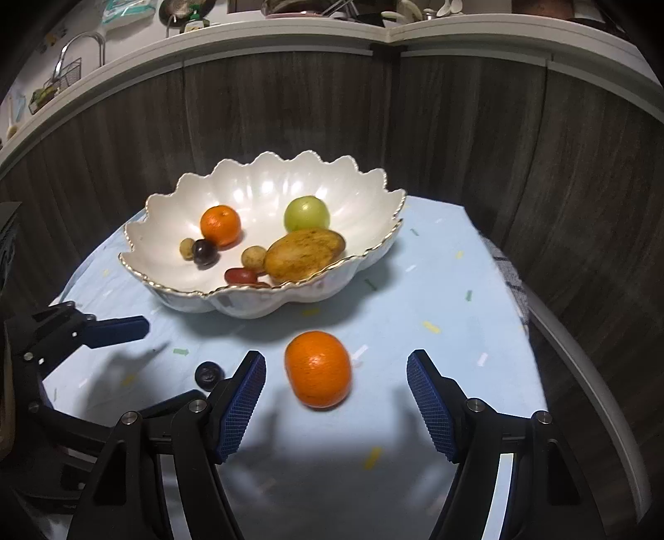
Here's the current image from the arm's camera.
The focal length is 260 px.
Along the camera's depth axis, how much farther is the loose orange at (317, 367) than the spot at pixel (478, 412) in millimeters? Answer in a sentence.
Compared with the spot at pixel (478, 412), the loose orange at (317, 367) is farther from the lens by 63 mm.
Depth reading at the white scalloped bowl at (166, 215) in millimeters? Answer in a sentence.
From where the picture was taken, the white scalloped bowl at (166, 215) is about 247 mm away.
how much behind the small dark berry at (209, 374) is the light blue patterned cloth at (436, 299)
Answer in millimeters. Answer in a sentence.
Measured from the camera, the light blue patterned cloth at (436, 299) sits behind the small dark berry at (209, 374) by 62 mm.
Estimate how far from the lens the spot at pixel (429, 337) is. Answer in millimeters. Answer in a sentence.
Measured from the camera, the spot at pixel (429, 337) is 185 mm away.
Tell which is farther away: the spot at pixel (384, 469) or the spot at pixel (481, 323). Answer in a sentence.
Out of the spot at pixel (384, 469) and the spot at pixel (481, 323), the one further from the camera is the spot at pixel (481, 323).
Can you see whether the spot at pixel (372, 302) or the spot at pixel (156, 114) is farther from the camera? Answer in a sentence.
Looking at the spot at pixel (372, 302) and the spot at pixel (156, 114), the one further back is the spot at pixel (156, 114).
